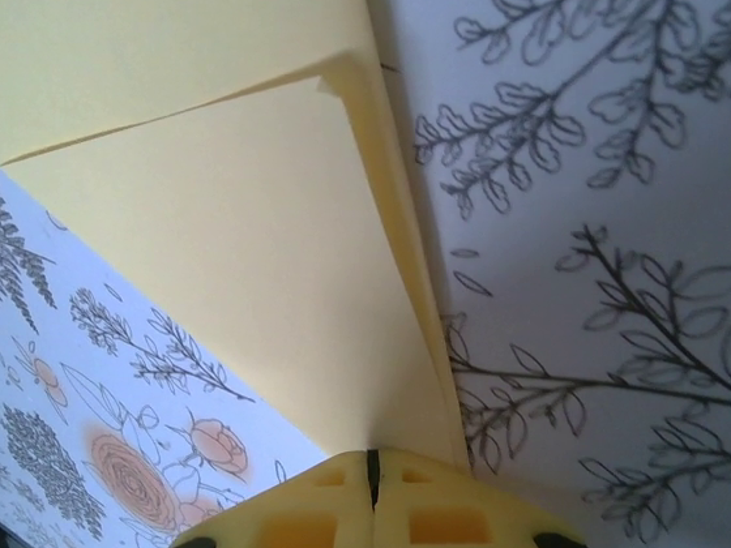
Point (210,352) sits 10.7 centimetres from the camera.
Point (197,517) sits 14.4 centimetres from the camera.
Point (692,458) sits 6.4 centimetres from the camera.
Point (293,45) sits 6.8 centimetres from the camera.
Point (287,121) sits 7.3 centimetres from the camera.
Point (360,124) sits 6.8 centimetres from the camera.
